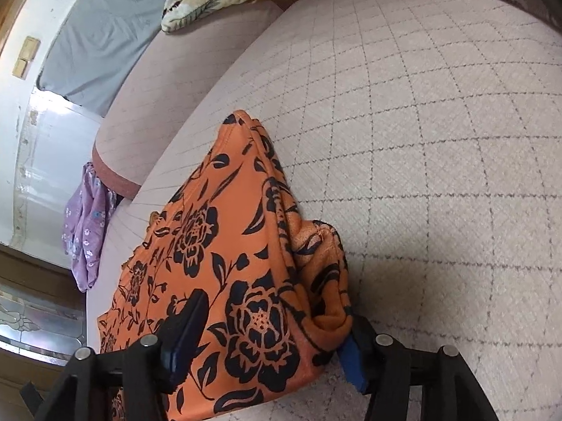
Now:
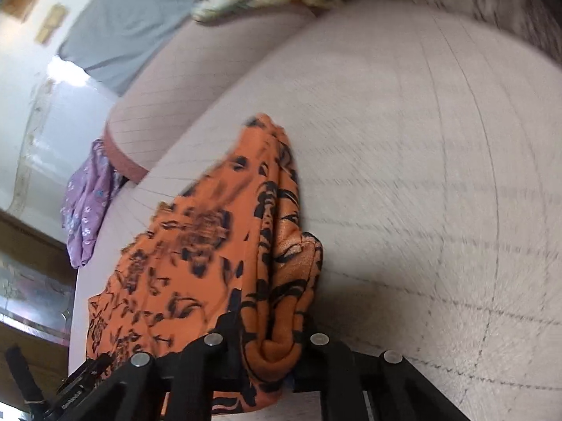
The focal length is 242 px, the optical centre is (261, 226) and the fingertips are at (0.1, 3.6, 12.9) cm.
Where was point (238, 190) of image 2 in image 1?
[222, 186]
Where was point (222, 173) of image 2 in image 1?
[204, 173]
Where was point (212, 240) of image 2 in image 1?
[199, 237]
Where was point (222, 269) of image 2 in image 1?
[213, 264]
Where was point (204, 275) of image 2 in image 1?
[196, 273]
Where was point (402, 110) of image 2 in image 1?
[371, 80]
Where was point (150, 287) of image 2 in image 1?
[150, 295]
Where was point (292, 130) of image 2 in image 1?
[268, 122]
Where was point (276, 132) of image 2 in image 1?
[255, 126]
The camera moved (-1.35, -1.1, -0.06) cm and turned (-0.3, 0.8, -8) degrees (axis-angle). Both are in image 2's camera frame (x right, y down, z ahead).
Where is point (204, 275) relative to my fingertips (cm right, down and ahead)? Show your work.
Same point in image 1: (196, 273)
Lens distortion: small
With the camera's turn undone = (196, 273) rotated by (0.3, -0.8, 8) degrees = (187, 262)
Disparity in x = 187 - 204 = -17 px
Pixels from centre = 187 - 261 = -74 px
Depth = (focal length * move right - pixels from centre * move ahead) / disparity = (242 * (-1.35) - (-74) * (-0.06)) / (-17) = (-326.7 - 4.44) / (-17) = -331.14 / (-17) = 19.5 cm
Right of the camera: about -4.8 cm
Down from the camera: about 4.1 cm
From the fingertips = (right, down, depth) - fingertips = (-4.8, 4.1, 19.5) - (0.1, 3.6, 12.9) = (-4.9, 0.5, 6.6) cm
Between the fingers? no
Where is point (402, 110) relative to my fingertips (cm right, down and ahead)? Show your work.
Same point in image 1: (371, 80)
Lens distortion: too large to triangulate
Depth: about 16.0 cm
Right of the camera: about 11.8 cm
Down from the camera: about -9.8 cm
From the fingertips = (right, down, depth) - fingertips = (11.8, -9.8, 16.0) - (0.1, 3.6, 12.9) = (11.7, -13.4, 3.1) cm
Between the fingers? no
